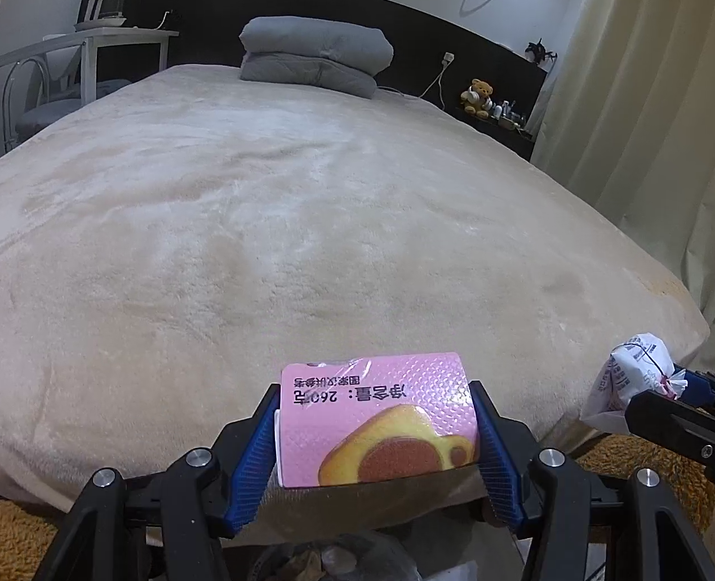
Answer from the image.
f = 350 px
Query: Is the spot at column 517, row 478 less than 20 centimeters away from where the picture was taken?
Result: Yes.
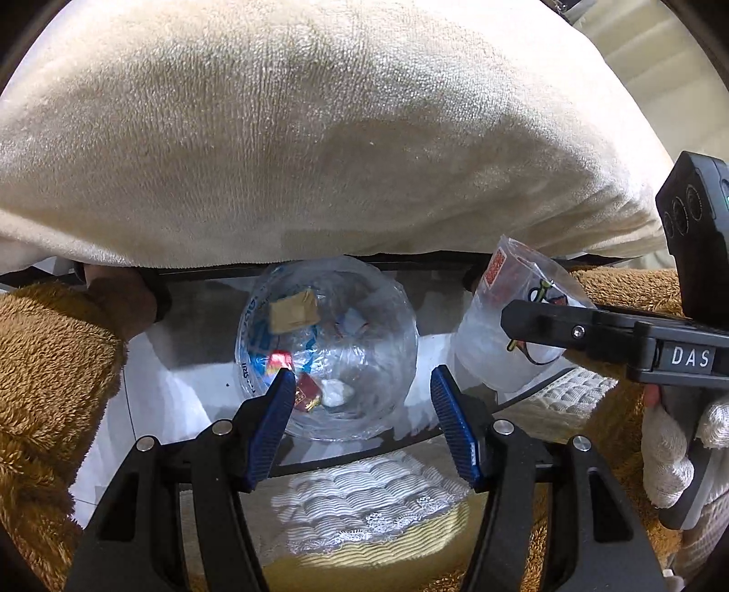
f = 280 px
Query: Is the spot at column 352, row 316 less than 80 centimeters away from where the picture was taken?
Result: Yes.
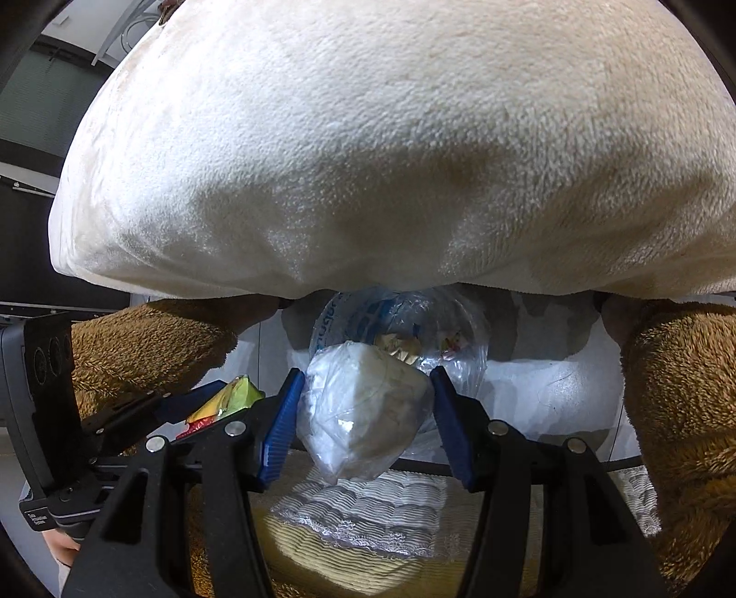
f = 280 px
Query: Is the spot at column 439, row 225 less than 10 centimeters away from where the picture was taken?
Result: Yes.
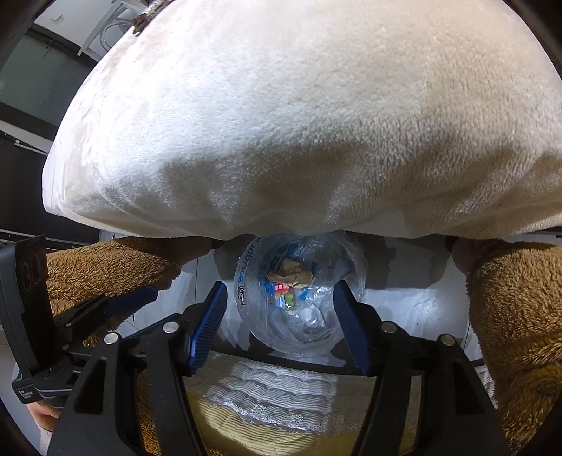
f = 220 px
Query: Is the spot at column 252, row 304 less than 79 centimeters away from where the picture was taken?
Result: Yes.
